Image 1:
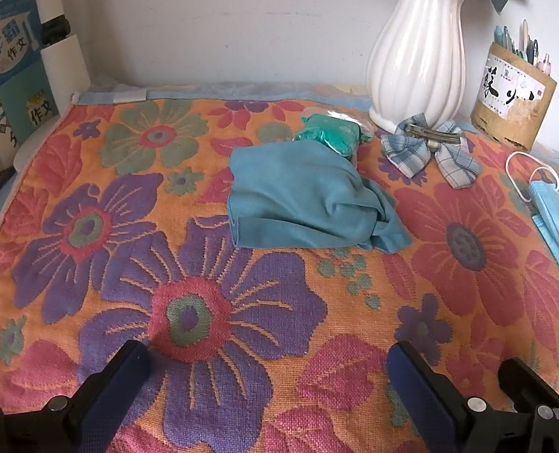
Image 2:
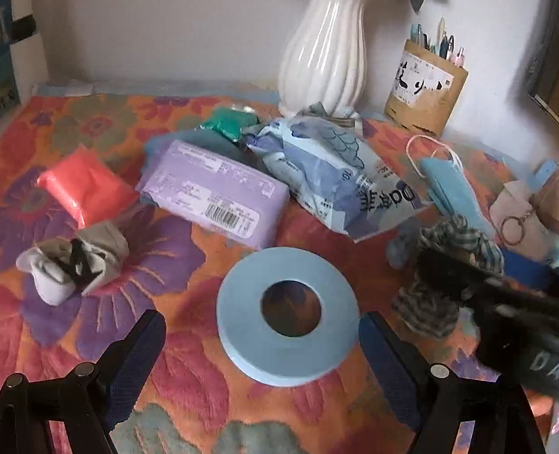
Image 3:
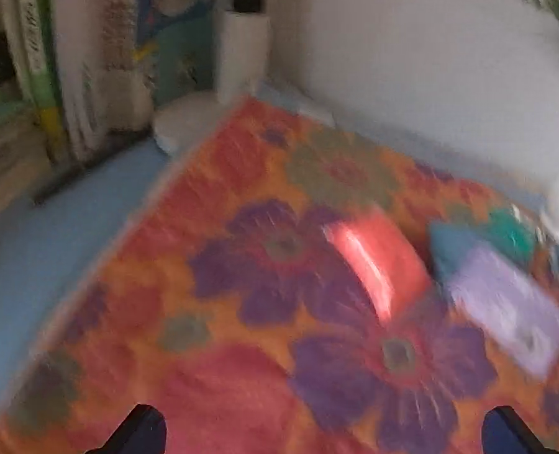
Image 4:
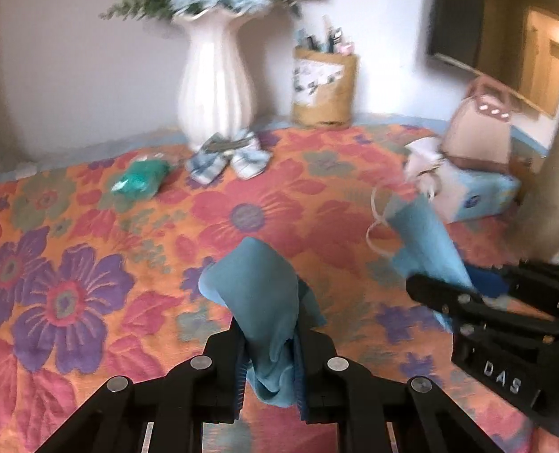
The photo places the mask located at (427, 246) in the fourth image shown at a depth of 13.4 centimeters.
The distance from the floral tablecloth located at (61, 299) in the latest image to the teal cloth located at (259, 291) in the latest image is 16.1 centimeters.
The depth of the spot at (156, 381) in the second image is 10.1 centimeters.
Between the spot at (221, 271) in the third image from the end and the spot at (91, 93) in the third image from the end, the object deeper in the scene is the spot at (91, 93) in the third image from the end.
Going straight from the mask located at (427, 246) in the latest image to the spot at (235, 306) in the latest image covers 10.5 centimeters.
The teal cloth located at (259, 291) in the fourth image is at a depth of 10.8 centimeters.
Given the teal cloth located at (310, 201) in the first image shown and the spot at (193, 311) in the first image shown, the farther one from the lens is the teal cloth located at (310, 201) in the first image shown.
